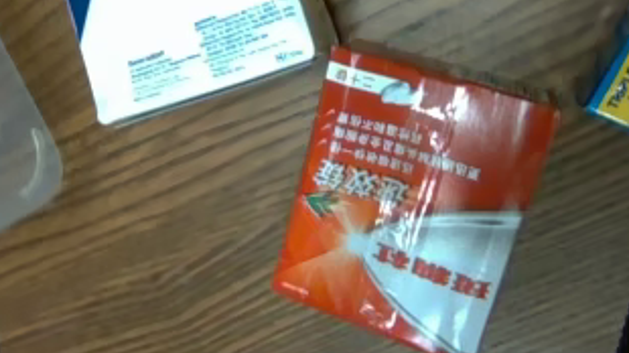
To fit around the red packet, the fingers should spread 6.7 cm.
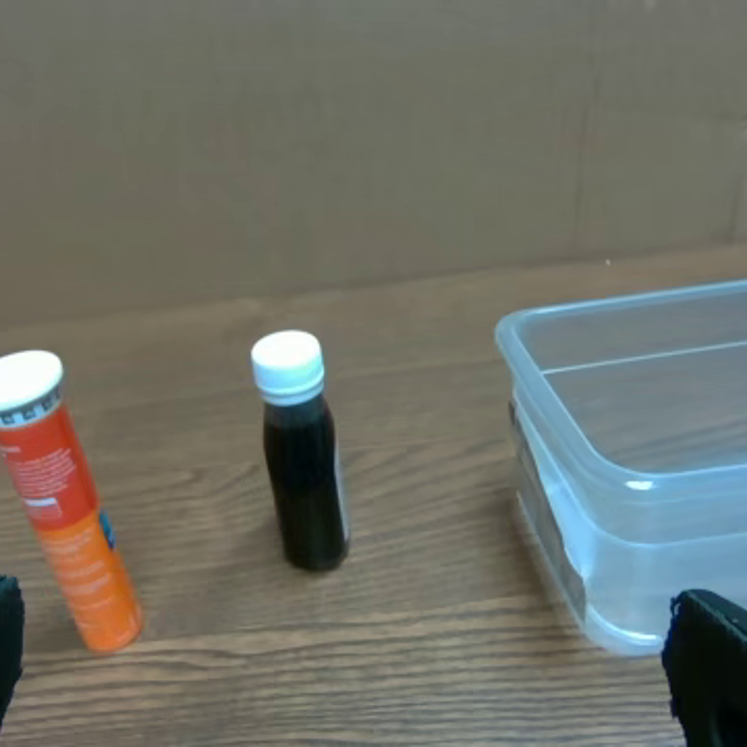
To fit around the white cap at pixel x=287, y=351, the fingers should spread 2.9 cm.
